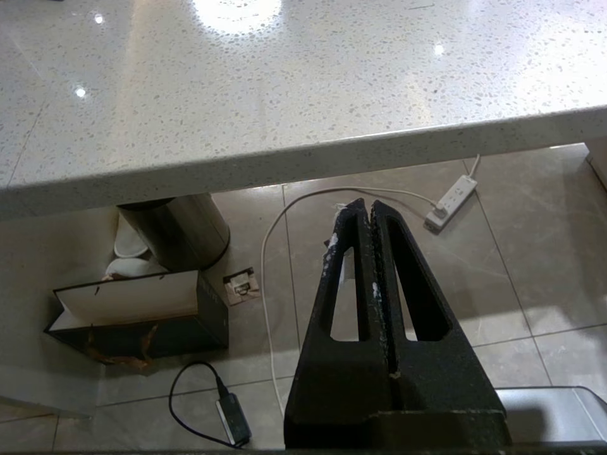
The estimated depth of point (245, 378) from the camera is 1031 mm.
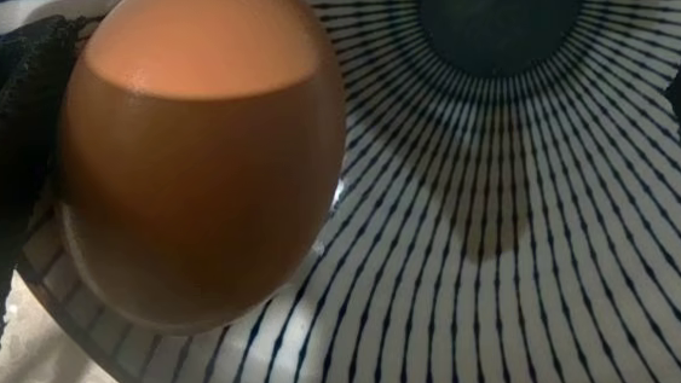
The estimated depth of point (652, 75) from the camera is 147 mm.
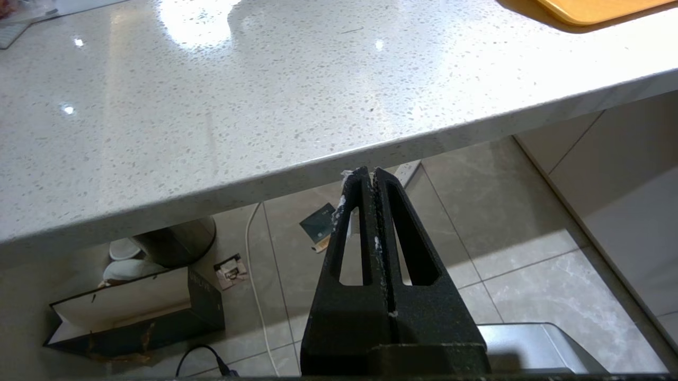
The estimated depth of point (537, 171) from the camera is 1274 mm.
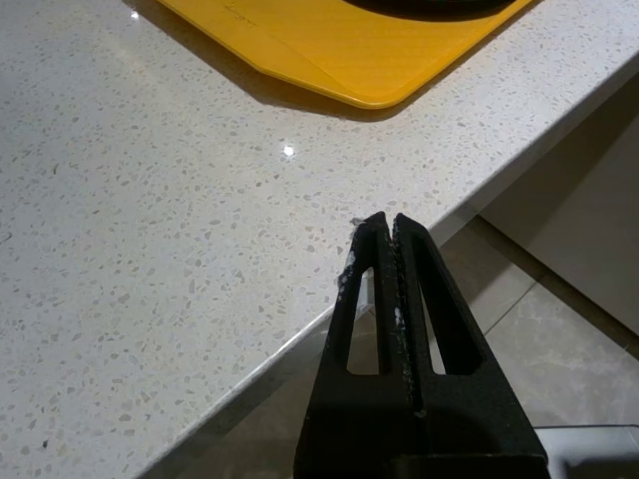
The estimated depth of point (199, 364) from the camera is 217 mm.
